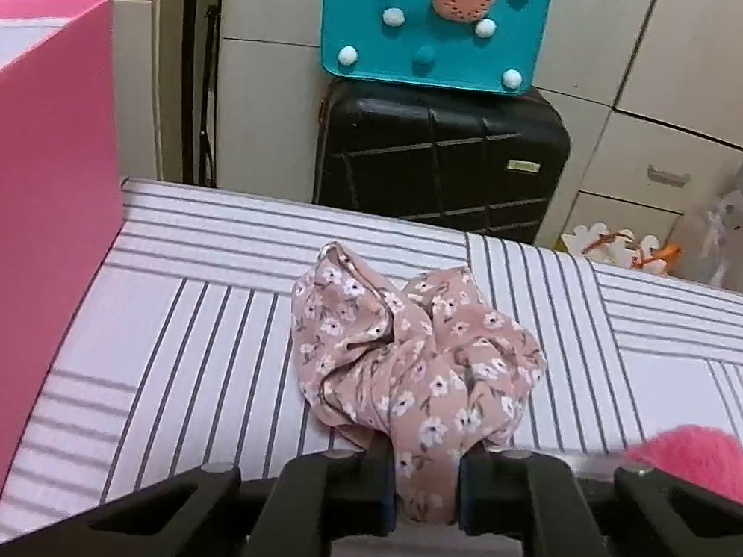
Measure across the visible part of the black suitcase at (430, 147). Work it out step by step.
Real size ~ 34.8 cm
Edges: (319, 126), (563, 172)
Size in the image = sqrt((563 - 319)**2 + (172 - 126)**2) = 248 px
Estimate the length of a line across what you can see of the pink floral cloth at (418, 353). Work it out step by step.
Real size ~ 5.3 cm
Edges: (338, 432), (480, 293)
Size in the image = sqrt((480 - 338)**2 + (432 - 293)**2) = 199 px
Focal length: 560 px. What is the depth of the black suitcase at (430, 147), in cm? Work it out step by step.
Distance from the camera = focal length * real size / size in the image = 560 * 34.8 / 248 = 78.6 cm
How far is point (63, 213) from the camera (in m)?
0.166
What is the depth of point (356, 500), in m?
0.092
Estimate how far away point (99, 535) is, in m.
0.061
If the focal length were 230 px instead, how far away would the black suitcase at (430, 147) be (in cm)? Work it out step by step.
Distance from the camera = focal length * real size / size in the image = 230 * 34.8 / 248 = 32.3 cm
